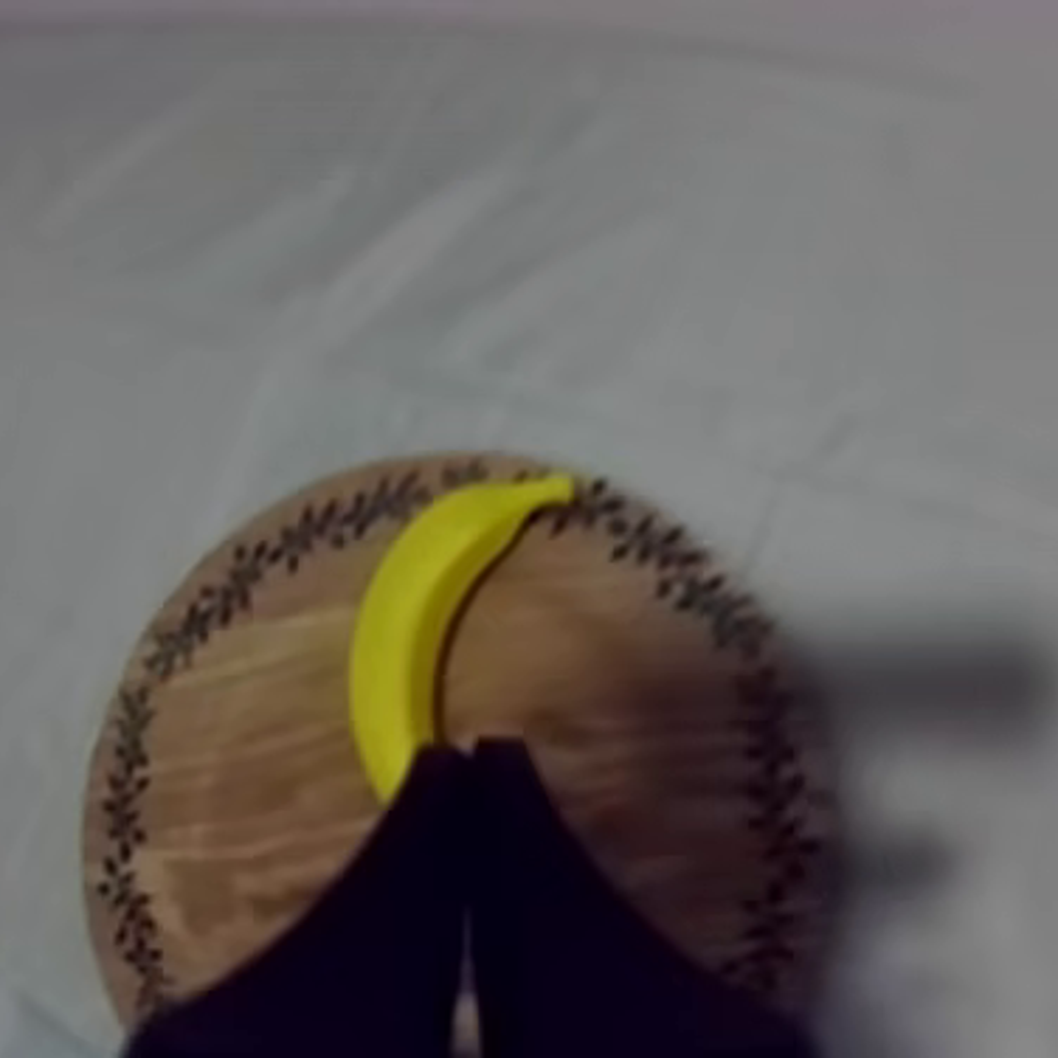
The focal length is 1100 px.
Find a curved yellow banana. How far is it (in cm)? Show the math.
Position in the image: (454, 538)
Opposite edges: (355, 742), (501, 485)
Size in the image = sqrt((501 - 355)^2 + (742 - 485)^2) = 296 px
Actual size ≈ 11.0 cm
Depth = focal length * actual size / size in the image = 1100 * 11.0 / 296 = 40.9 cm
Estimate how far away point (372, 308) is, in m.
0.497
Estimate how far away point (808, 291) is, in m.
0.436
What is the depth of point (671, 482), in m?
0.425
